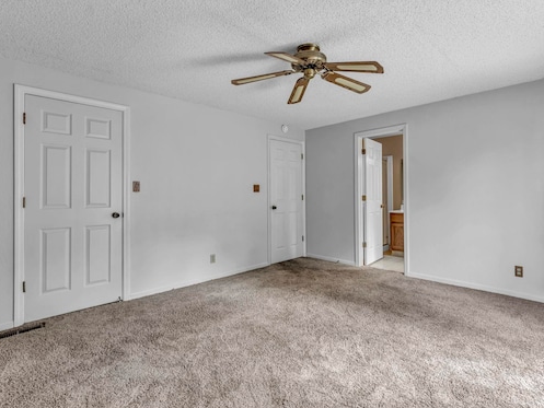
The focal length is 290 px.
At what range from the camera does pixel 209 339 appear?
2434mm

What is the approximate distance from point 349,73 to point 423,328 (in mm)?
2487

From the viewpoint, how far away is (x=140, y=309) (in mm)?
3167

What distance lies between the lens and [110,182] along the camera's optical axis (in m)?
3.33

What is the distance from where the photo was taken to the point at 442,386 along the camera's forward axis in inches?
66.7

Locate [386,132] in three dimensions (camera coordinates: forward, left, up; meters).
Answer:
(4.26, -1.76, 1.08)

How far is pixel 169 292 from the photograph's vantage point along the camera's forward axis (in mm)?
3656

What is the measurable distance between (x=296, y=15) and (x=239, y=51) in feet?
2.26

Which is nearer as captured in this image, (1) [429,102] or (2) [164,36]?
(2) [164,36]

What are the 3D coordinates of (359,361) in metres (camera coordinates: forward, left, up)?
(2.01, -0.62, -1.09)

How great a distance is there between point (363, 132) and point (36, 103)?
13.1 feet

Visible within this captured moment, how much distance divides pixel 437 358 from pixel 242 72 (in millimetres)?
2946

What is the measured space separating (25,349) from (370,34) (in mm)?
3519

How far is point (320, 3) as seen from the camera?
1.81 meters

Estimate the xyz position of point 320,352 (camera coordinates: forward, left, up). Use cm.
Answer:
(215, -37, -109)

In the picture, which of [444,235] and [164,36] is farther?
[444,235]

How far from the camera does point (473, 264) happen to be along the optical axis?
3.39m

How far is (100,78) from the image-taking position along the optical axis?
10.3ft

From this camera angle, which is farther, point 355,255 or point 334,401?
point 355,255

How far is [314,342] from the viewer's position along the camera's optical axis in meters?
2.29

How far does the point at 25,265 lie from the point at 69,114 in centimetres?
147

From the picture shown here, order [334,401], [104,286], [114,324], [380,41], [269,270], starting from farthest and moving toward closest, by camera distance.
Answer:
1. [269,270]
2. [104,286]
3. [114,324]
4. [380,41]
5. [334,401]

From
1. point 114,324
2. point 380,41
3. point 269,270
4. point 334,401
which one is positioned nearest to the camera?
point 334,401
